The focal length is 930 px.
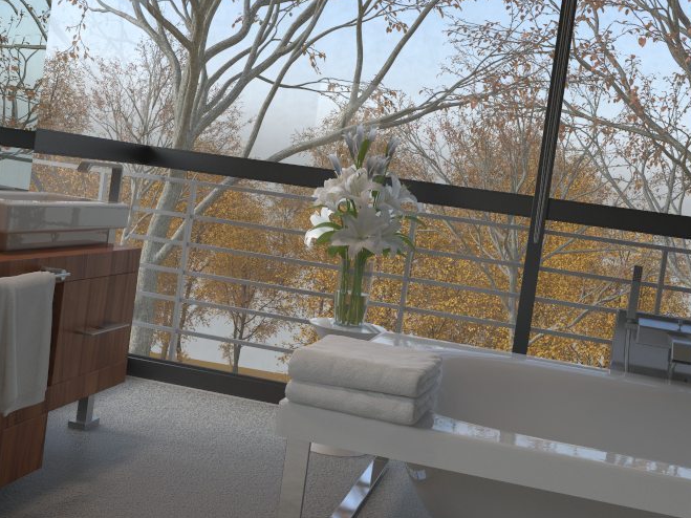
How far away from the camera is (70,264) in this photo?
9.23 feet

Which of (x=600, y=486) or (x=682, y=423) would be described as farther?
(x=682, y=423)

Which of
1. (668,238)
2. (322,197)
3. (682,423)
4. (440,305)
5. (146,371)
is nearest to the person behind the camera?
(682,423)

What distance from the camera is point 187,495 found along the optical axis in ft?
9.63

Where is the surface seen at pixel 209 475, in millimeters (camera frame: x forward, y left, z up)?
(3148, 457, -724)

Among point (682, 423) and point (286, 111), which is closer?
point (682, 423)

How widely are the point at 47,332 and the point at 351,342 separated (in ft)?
2.80

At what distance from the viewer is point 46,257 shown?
2.67 m

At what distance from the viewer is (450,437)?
2119mm

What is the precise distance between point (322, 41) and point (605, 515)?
15.0ft

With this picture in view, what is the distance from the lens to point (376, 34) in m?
6.09

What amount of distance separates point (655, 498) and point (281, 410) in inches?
33.4

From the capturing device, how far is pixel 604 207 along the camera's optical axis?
3864 mm

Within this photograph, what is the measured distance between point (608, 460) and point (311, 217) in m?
1.82

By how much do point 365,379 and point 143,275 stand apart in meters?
15.6

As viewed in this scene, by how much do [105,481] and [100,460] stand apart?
0.66 feet

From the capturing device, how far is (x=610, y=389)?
3.15m

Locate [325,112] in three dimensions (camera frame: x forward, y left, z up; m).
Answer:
(6.28, 0.14, 1.00)

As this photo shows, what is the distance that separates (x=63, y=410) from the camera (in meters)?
3.67

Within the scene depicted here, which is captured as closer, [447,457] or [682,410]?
[447,457]

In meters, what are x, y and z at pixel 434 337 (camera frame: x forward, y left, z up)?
(57.76, -5.50, -4.80)

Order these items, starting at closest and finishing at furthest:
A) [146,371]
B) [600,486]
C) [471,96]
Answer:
1. [600,486]
2. [146,371]
3. [471,96]

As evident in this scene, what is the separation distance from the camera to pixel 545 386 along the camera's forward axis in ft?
10.4
